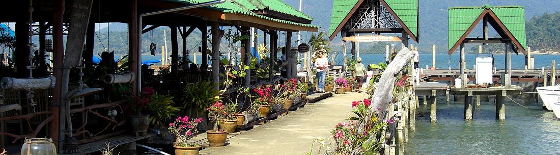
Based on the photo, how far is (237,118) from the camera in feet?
55.4

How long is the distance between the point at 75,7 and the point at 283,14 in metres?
10.8

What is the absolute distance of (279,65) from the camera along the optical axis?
24.7 m

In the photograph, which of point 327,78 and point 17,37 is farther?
point 327,78

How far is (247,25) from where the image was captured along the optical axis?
60.5ft

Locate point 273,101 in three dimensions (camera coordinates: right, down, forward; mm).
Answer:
(-188, 662, 20172)

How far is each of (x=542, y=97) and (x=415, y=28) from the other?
28.5 ft

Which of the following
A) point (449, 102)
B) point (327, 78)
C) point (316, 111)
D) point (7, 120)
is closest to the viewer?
point (7, 120)

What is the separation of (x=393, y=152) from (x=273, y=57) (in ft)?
31.7

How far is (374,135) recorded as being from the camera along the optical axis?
12828mm

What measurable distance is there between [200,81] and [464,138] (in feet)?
47.6

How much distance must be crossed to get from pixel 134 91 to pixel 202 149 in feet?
5.96

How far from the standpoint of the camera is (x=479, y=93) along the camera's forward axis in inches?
1205

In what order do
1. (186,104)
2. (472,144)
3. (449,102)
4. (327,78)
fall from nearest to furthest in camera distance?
(186,104) → (472,144) → (327,78) → (449,102)

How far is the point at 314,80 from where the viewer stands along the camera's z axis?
32969mm

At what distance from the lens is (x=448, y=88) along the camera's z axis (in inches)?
1219

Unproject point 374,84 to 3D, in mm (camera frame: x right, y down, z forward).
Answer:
(2847, 221, 22078)

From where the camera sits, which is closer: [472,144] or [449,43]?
[472,144]

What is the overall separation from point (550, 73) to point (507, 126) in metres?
12.1

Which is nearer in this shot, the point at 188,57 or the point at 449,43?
the point at 188,57

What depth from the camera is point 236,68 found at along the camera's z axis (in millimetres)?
18719

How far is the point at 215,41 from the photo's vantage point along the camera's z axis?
1670cm

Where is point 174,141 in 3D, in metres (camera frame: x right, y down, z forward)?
(-2.07, 1.26, 14.42)
